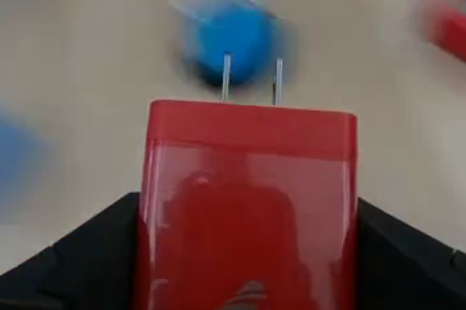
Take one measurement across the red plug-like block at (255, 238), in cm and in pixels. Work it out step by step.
True size: about 4.2 cm
Opposite edges: (139, 237), (355, 239)
Apparent size = sqrt((355 - 139)^2 + (239 - 237)^2) = 216 px
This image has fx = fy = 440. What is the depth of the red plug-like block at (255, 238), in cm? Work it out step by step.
Distance = focal length * true size / apparent size = 440 * 4.2 / 216 = 8.6 cm
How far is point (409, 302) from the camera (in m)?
0.071
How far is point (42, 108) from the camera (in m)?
0.224
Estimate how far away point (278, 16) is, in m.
0.209
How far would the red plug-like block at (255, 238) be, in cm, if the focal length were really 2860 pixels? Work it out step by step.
Distance = focal length * true size / apparent size = 2860 * 4.2 / 216 = 55.6 cm
